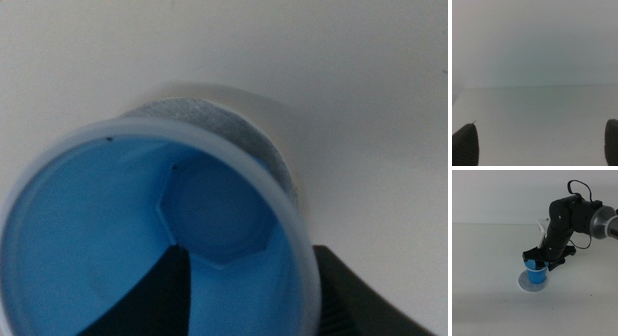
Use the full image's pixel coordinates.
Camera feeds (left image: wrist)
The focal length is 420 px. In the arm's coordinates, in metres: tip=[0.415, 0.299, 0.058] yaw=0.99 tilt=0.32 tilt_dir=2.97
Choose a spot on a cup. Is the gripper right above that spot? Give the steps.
Cup: pixel (91, 233)
Where the gripper would land: (251, 250)
Error right in the image ≈ -0.050 m
Error up in the image ≈ 0.012 m
Image right, in the arm's axes = (cos(yaw), sin(yaw)) = (cos(0.99), sin(0.99)) = (0.549, 0.836)
Image up, in the arm's axes = (-sin(yaw), cos(yaw)) = (-0.836, 0.549)
Move = error right × image right + error up × image up = -0.050 × (0.549, 0.836) + 0.012 × (-0.836, 0.549) = (-0.037, -0.035) m
Goal = tip + move = (0.415, 0.299) + (-0.037, -0.035) = (0.378, 0.264) m
Distance to move = √((-0.037)² + (-0.035)²) = 0.051 m
Lined up (within 0.02 m)? 0.051 ≥ 0.02, so no
